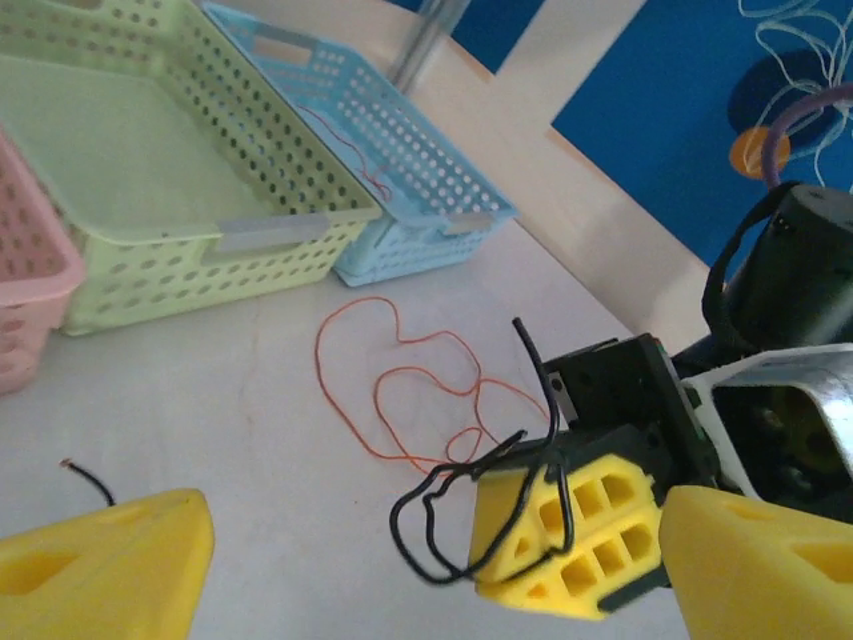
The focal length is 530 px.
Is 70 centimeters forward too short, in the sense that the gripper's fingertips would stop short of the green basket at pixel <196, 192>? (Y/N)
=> N
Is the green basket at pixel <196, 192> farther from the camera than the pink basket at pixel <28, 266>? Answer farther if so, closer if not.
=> Farther
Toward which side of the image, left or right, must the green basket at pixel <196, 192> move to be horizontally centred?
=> Right
